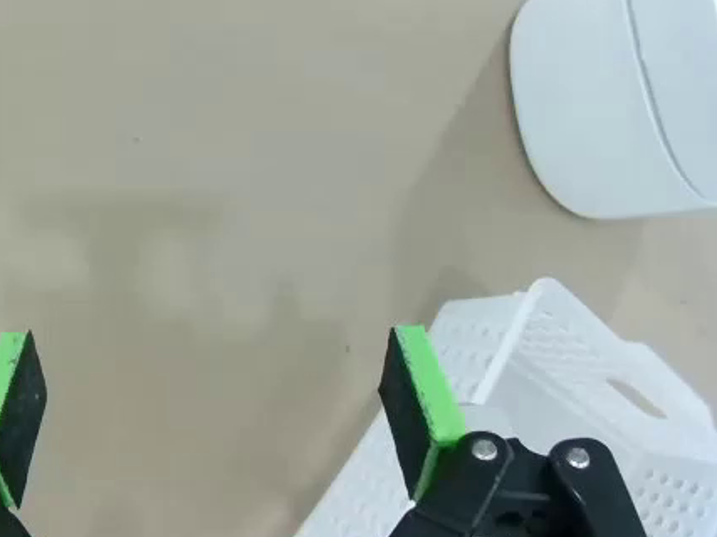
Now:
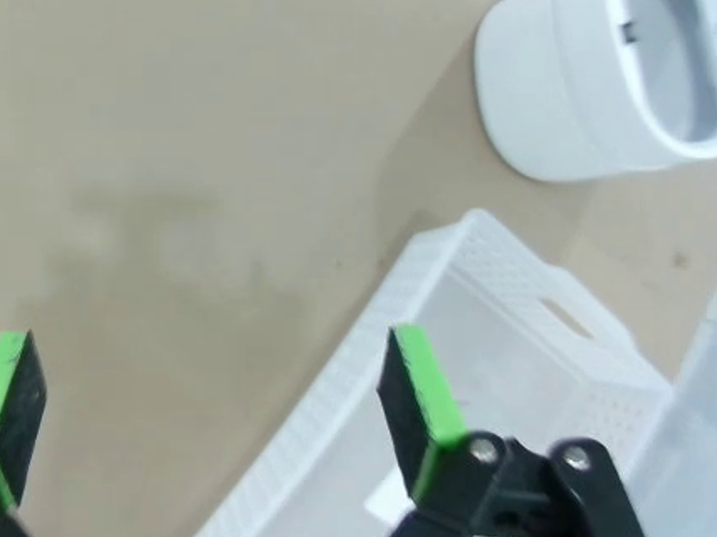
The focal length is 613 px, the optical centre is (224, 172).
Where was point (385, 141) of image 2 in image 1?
[402, 179]
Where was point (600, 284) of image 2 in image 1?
[657, 337]
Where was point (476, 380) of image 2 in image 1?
hidden
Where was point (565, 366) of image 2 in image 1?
[619, 440]
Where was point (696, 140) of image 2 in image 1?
out of view
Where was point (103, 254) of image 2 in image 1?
hidden
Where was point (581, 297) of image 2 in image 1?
[663, 375]
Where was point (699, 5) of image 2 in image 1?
out of view
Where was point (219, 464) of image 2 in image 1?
out of view
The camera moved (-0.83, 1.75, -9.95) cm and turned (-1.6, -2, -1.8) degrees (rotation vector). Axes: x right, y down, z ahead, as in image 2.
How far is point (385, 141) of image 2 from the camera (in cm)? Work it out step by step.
Match in image 1: (402, 179)
Lens distortion: small
Corrected for the turn = (402, 179) rotated by (1.6, 2, 1.8) degrees = (425, 168)
Parallax in x = 425 − 385 = 40 px
Pixels from centre = 425 − 224 = 201 px
Depth = (focal length × move right − pixels from centre × move ahead) ÷ parallax = (613 × (-0.83) − 201 × (-9.95)) ÷ 40 = (-508.79 − (-1999.95)) ÷ 40 = 1491.16 ÷ 40 = 37.3 cm
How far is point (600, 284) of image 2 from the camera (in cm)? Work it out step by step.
Match in image 1: (657, 337)
Lens distortion: too large to triangulate
Depth ≈ 38.6 cm
